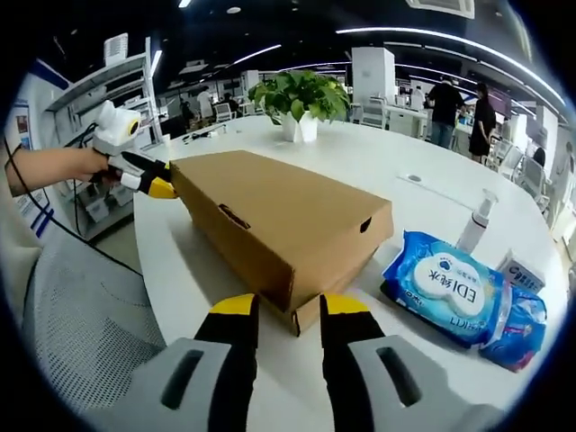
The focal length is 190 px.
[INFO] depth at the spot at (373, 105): 256.7 centimeters
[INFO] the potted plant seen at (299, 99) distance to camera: 56.7 centimeters
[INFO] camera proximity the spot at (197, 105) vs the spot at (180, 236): the spot at (180, 236)
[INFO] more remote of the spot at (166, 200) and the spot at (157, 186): the spot at (166, 200)
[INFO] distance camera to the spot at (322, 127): 94.3 centimeters
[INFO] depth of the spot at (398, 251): 24.0 centimeters
